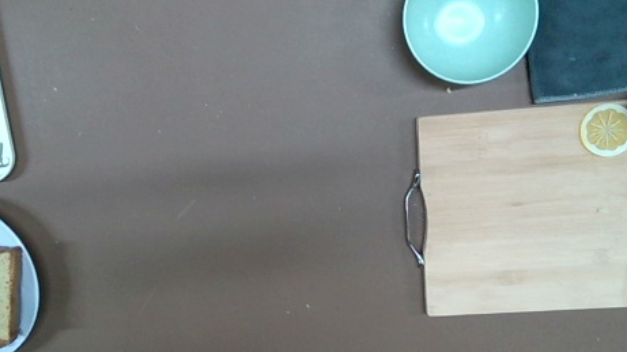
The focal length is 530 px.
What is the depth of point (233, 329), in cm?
66.0
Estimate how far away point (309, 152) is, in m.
0.61
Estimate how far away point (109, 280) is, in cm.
66.3
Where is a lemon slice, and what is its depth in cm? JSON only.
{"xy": [607, 132], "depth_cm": 57.0}
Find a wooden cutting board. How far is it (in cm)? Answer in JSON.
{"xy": [532, 223], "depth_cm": 59.7}
